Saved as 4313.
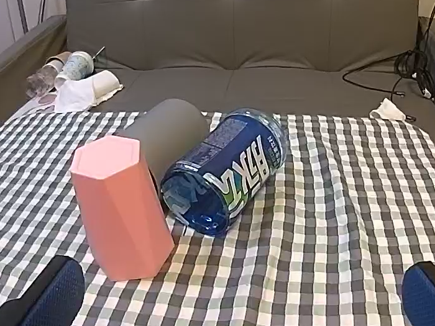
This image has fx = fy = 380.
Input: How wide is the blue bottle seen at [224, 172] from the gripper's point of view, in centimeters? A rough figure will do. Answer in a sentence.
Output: To grasp the blue bottle seen at [224, 172], the gripper must open about 6 centimetres.
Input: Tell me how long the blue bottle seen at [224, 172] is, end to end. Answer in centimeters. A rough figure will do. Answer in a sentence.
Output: The longest visible dimension of the blue bottle seen at [224, 172] is 12 centimetres.
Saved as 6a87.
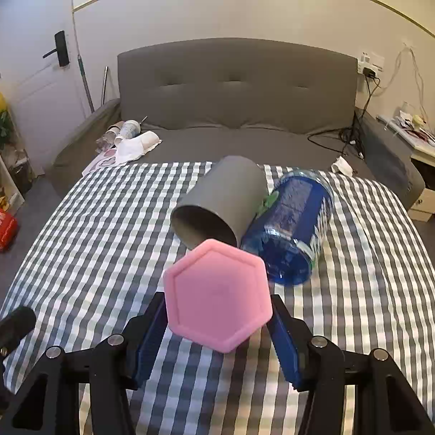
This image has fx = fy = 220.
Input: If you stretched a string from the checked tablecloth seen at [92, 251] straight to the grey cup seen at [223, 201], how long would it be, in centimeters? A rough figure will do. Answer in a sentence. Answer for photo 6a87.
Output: The checked tablecloth seen at [92, 251] and the grey cup seen at [223, 201] are 17 centimetres apart.
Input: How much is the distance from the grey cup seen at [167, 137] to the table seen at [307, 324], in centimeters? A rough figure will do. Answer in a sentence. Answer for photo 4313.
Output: Between the grey cup seen at [167, 137] and the table seen at [307, 324], the distance is 19 centimetres.
